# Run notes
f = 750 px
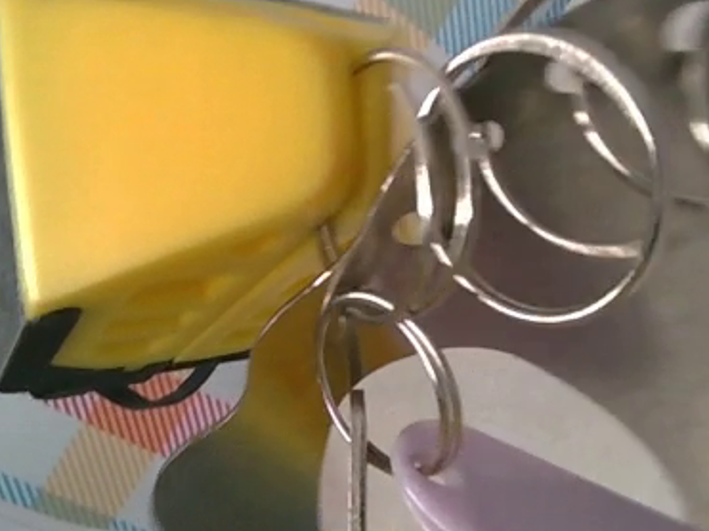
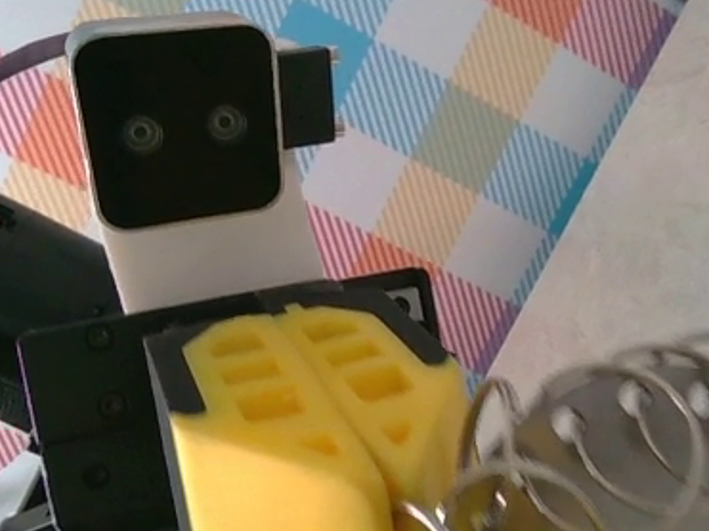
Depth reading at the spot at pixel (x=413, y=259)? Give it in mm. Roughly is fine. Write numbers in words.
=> Eight hundred three millimetres
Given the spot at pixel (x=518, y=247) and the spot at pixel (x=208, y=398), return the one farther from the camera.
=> The spot at pixel (x=518, y=247)
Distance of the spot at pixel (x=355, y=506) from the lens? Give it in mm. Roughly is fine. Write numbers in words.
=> Ninety-nine millimetres
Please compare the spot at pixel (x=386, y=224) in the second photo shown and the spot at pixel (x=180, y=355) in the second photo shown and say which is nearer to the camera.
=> The spot at pixel (x=180, y=355) in the second photo shown
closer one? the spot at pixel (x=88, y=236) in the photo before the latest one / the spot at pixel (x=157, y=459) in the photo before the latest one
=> The spot at pixel (x=88, y=236) in the photo before the latest one
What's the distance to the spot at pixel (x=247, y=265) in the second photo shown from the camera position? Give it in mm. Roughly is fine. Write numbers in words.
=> One hundred seventy-six millimetres
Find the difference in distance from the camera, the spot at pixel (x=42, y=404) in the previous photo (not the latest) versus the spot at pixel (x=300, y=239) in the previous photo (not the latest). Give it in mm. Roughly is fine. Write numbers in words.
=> Six hundred seventy-five millimetres
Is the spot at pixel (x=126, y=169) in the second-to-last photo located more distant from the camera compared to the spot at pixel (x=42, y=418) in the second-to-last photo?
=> Nope
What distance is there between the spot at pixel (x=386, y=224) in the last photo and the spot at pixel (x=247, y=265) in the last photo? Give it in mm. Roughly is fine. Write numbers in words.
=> Six hundred twenty-one millimetres
